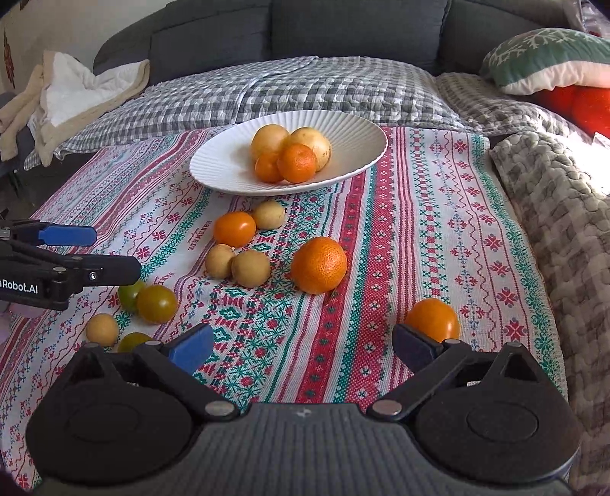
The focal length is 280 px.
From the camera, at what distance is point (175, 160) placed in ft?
1.255

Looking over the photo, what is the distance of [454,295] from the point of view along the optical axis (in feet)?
0.560

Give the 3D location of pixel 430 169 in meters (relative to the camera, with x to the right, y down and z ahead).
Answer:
(0.142, -0.100, 0.284)

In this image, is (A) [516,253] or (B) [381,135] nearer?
(A) [516,253]

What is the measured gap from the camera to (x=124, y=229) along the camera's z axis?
0.260 meters

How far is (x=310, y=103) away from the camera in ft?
1.295

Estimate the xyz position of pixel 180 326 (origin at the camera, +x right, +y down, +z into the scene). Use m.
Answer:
(-0.086, 0.048, 0.183)

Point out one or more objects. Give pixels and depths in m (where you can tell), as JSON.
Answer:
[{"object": "mandarin", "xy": [319, 264], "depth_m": 0.173}, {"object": "knitted blanket", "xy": [553, 214]}, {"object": "small orange tomato", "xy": [433, 319], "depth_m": 0.139}, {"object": "white ribbed plate", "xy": [225, 168], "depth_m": 0.293}]

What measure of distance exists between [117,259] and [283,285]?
114mm

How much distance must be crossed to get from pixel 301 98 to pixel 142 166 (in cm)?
27.7

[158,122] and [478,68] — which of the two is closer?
[158,122]

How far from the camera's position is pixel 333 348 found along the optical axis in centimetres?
15.9

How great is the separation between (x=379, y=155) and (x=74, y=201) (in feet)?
1.565

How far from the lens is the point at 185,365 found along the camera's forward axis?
9.6 centimetres

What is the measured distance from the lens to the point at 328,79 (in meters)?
0.422

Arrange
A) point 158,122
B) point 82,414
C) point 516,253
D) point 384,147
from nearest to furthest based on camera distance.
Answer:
point 82,414 → point 516,253 → point 384,147 → point 158,122

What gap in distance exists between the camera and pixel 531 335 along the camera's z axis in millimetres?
136

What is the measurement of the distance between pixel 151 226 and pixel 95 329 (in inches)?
5.45
